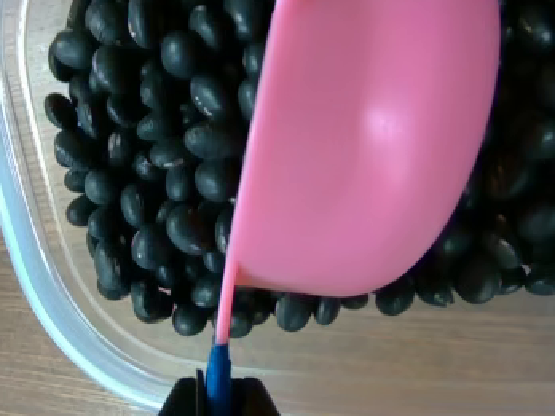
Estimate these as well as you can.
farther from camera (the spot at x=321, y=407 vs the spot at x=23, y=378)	The spot at x=23, y=378.
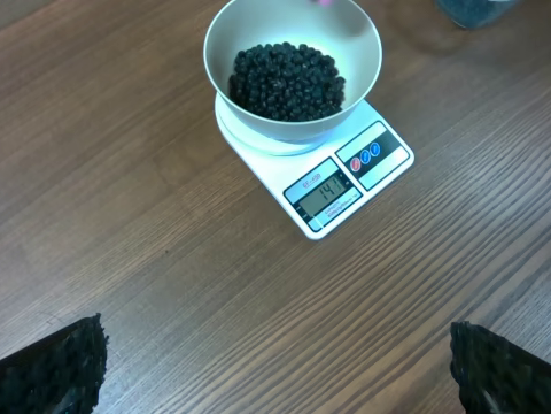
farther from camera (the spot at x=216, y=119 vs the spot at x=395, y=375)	The spot at x=216, y=119.
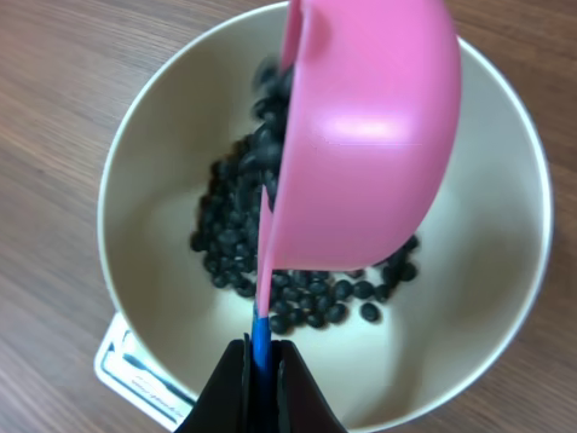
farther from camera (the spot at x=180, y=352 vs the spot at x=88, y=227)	The spot at x=88, y=227.
